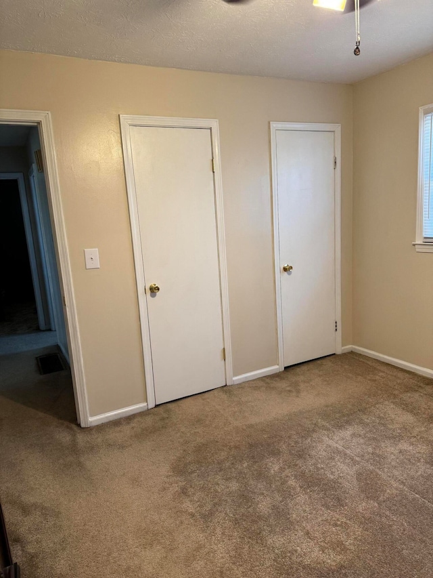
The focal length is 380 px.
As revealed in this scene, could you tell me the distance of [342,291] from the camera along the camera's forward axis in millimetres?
3680

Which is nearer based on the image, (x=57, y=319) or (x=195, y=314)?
(x=195, y=314)

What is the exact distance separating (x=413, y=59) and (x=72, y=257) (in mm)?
2864

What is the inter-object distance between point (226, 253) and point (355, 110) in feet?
5.91

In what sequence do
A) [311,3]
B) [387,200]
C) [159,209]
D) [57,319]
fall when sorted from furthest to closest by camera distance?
1. [57,319]
2. [387,200]
3. [159,209]
4. [311,3]

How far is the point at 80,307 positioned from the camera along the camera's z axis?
2.60 metres

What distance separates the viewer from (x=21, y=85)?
2275mm

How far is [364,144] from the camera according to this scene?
11.1ft

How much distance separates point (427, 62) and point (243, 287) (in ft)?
6.99

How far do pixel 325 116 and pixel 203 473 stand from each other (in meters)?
2.98

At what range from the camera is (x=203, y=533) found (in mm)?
1709

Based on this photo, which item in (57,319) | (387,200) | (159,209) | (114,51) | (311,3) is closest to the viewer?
(311,3)

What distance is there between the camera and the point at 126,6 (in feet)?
6.03

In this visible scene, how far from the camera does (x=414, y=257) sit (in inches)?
122

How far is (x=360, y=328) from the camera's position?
3.70 metres

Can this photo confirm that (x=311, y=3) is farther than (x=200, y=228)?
No

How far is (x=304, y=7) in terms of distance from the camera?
76.4 inches

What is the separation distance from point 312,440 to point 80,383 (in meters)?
1.59

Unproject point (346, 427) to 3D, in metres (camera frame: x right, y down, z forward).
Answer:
(0.84, 0.90, 2.47)

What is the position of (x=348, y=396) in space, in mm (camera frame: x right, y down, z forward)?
(1005, 812, 2902)

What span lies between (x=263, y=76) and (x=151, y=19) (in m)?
1.26

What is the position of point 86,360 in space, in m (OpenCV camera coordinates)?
(-0.91, 0.49, 2.66)

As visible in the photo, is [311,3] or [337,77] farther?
[337,77]
